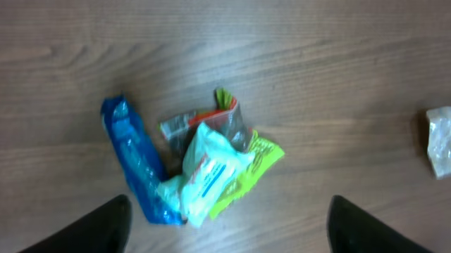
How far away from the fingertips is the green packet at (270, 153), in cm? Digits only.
25
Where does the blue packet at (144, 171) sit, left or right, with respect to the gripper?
left
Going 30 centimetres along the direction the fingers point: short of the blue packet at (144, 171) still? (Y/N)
N.
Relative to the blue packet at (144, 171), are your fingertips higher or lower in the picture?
Lower.
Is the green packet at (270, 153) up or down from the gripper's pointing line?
down
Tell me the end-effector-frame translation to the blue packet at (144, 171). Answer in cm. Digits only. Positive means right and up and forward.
(-10, -10, 16)
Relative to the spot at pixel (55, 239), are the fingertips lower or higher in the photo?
Higher.
